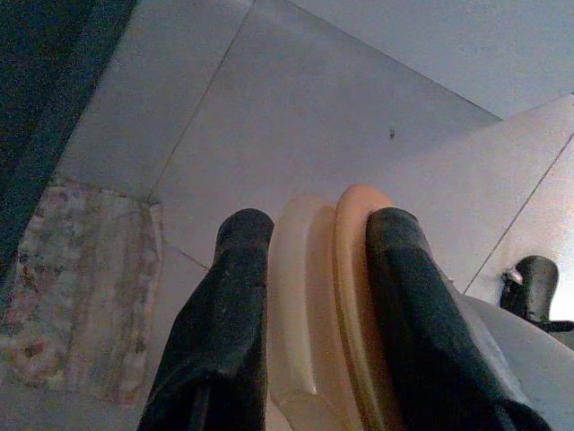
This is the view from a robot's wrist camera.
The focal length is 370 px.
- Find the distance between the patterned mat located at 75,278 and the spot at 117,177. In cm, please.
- 20.7 cm
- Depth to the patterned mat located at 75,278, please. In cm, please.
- 68.7 cm
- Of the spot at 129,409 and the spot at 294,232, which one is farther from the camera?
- The spot at 129,409
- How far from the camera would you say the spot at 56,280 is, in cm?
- 69.0 cm
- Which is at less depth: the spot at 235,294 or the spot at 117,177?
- The spot at 235,294
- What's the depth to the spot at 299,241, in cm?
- 8.4 cm
